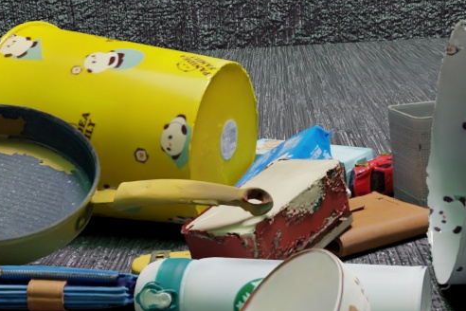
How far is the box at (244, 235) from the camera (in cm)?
81.1
